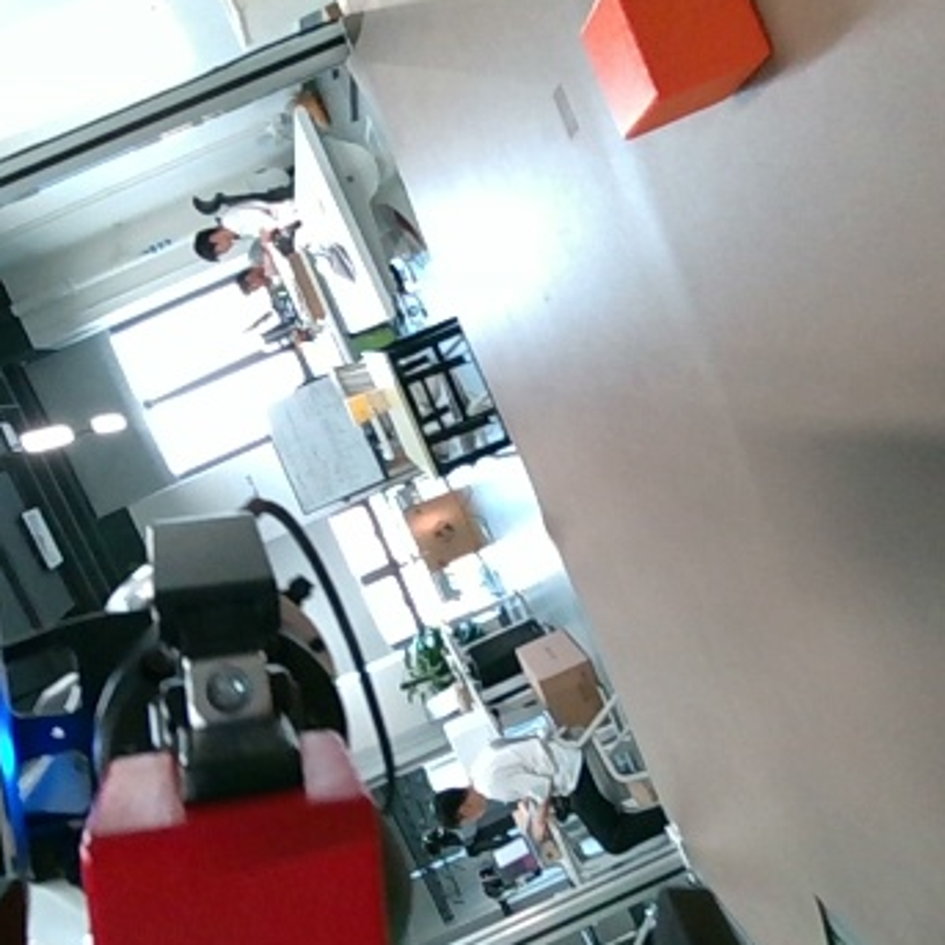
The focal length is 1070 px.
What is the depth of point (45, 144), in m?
1.224
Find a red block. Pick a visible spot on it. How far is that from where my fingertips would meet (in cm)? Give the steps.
Where the fingertips would meet: pixel (352, 910), depth ≈ 16.4 cm
Red block: pixel (676, 37), depth ≈ 40.3 cm
Forward = object depth − fingertip depth = 40.3 − 16.4 = 23.9 cm
Right of the fingertips ≈ 10.7 cm
Down from the fingertips ≈ -24.4 cm
Straight-line distance = √(forward² + right² + down²) = √(23.9² + 10.7² + (-24.4)²) = 35.8 cm
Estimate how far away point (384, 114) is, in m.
1.282
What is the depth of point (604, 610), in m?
1.216
